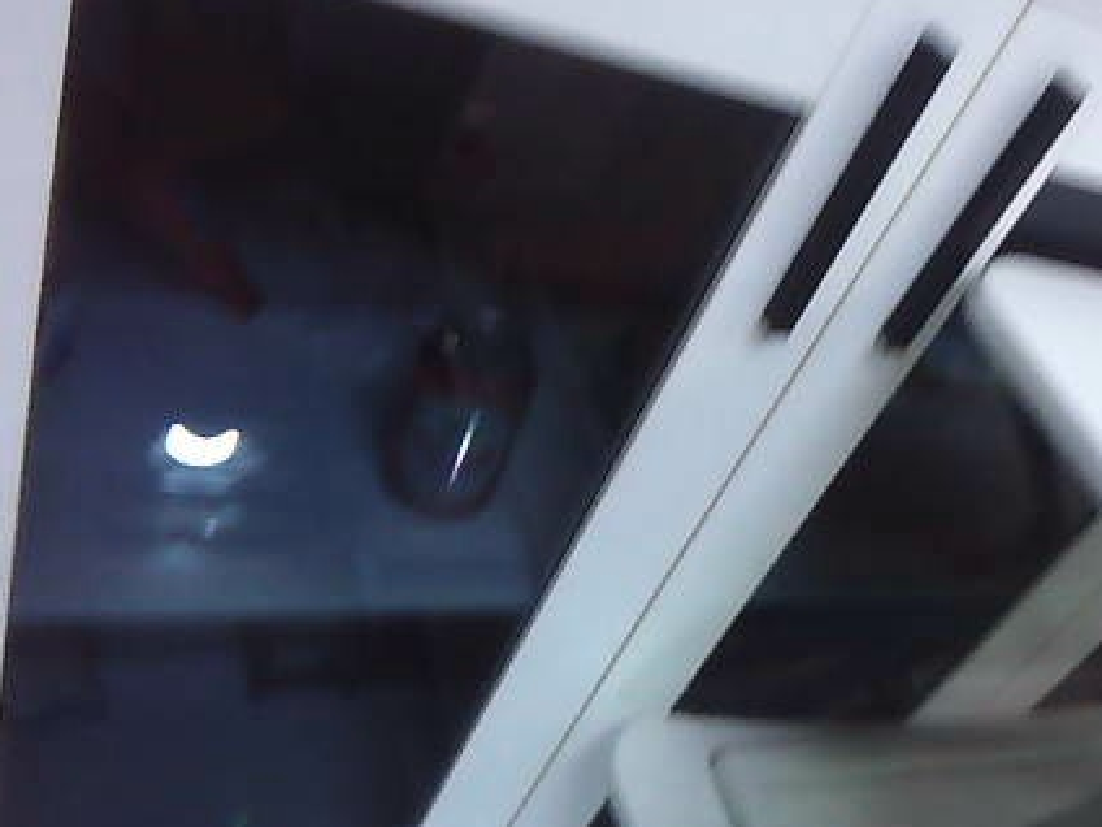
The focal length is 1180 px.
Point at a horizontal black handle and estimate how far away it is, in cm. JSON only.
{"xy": [926, 63], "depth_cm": 48.3}
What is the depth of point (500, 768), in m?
0.826
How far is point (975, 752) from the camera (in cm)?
85.3
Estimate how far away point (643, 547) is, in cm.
68.2
